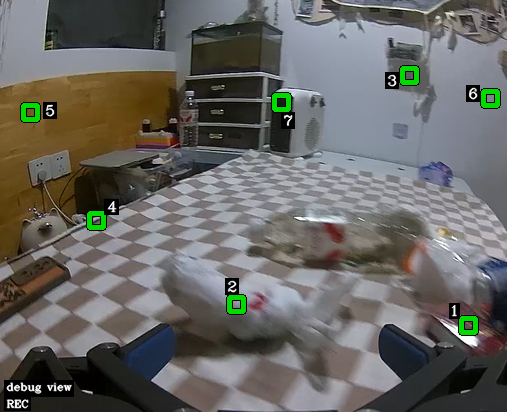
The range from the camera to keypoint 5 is 32.2 inches.
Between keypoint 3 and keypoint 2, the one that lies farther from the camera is keypoint 3.
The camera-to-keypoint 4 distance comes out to 20.1 inches.
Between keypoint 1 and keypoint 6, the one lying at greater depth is keypoint 6.
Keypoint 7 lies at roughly 36.1 inches from the camera.
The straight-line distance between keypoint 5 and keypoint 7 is 33.1 inches.
